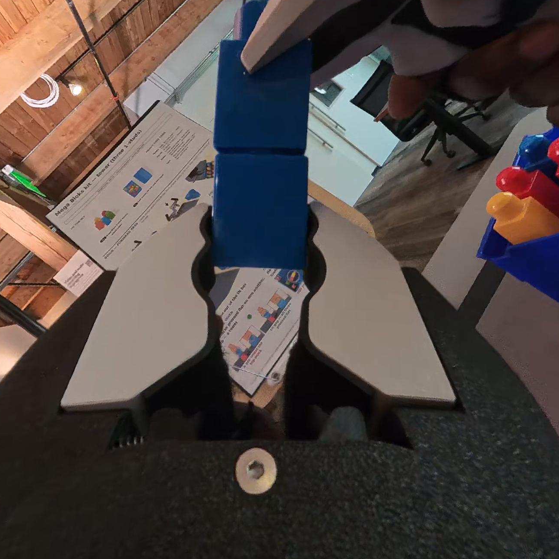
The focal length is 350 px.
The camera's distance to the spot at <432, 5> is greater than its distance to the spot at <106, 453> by 1.6 inches.
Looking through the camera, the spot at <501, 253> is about 15.3 inches away.
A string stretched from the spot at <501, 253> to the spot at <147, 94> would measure 203.7 inches.
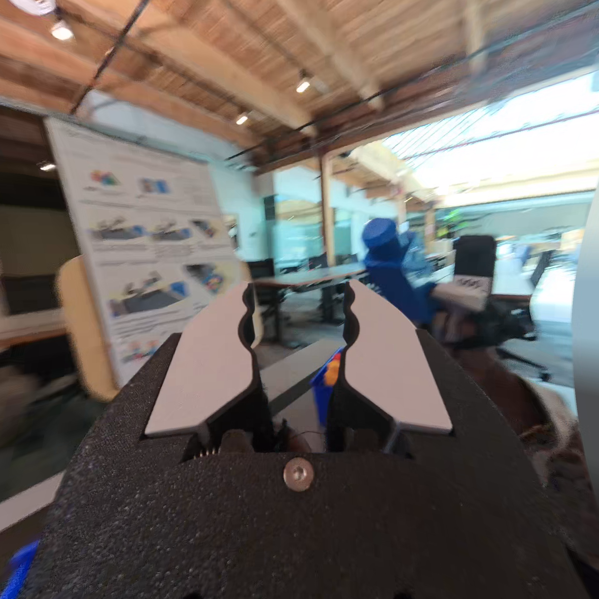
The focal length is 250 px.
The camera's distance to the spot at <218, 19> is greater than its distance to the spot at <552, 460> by 89.8 inches.
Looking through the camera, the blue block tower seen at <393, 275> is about 7.4 inches away.
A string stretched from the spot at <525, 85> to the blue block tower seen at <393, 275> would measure 181.4 inches.
